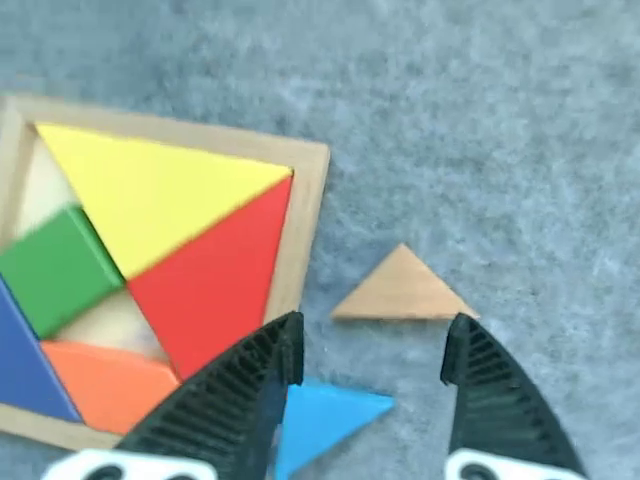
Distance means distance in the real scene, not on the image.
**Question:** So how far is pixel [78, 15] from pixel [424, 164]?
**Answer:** Just about 0.143 m.

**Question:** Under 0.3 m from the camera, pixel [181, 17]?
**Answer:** Yes.

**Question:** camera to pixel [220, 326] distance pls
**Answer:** Roughly 0.148 m from the viewpoint.

